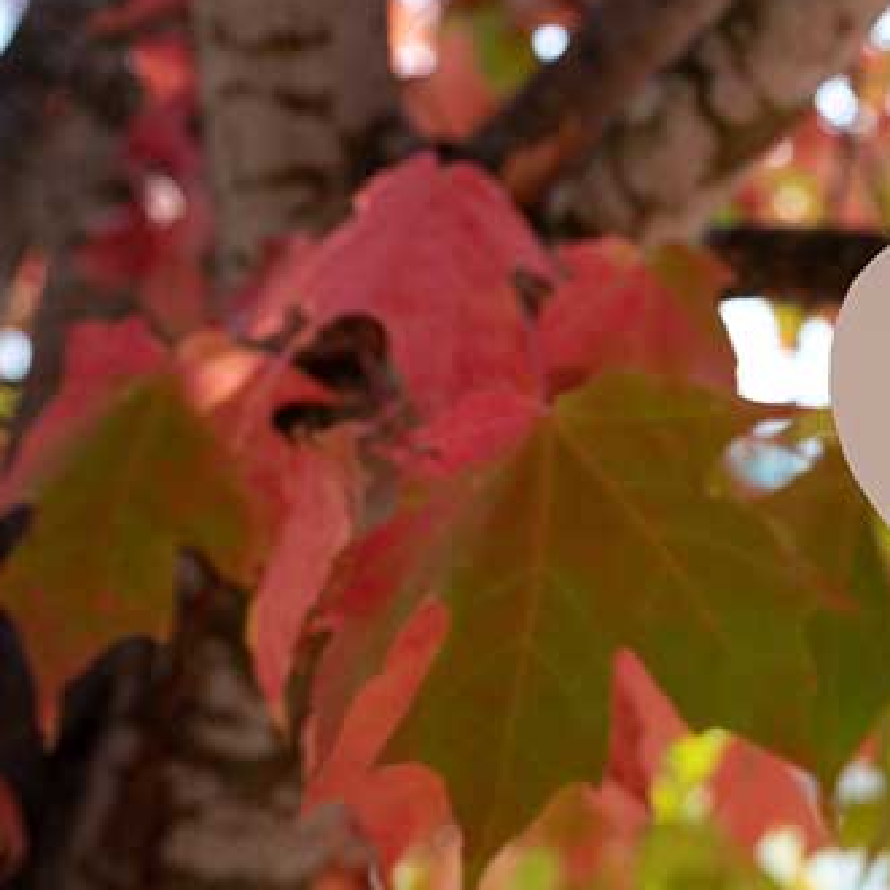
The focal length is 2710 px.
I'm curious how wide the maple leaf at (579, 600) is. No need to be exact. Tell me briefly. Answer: Maybe 8 centimetres.
